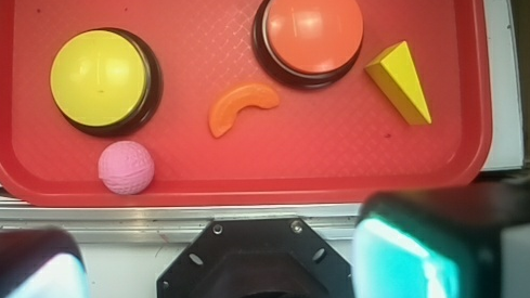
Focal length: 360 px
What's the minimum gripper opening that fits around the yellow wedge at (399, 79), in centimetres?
Somewhere near 3 cm.

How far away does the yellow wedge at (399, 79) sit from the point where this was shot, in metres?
The depth is 0.27 m.

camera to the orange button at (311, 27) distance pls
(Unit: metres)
About 0.26 m.

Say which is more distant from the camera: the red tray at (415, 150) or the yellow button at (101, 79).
The red tray is deeper.

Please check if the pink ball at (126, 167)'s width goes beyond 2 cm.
yes

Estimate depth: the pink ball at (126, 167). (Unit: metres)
Its depth is about 0.25 m.

